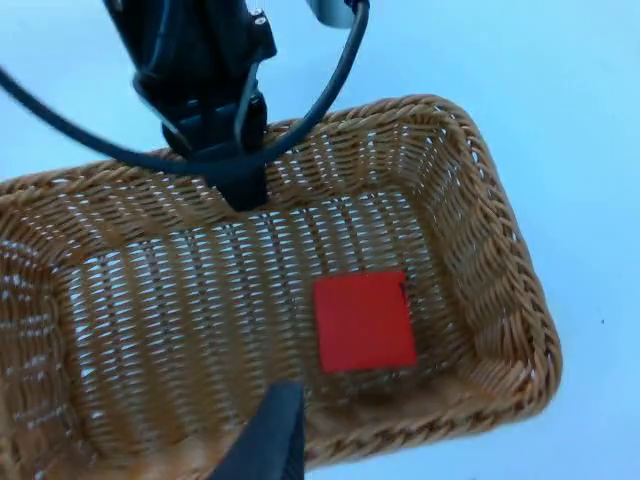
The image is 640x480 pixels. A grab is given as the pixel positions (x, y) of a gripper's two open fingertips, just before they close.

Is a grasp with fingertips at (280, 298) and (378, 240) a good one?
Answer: No

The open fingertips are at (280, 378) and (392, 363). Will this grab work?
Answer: No

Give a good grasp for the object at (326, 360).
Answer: [[301, 334], [418, 325]]

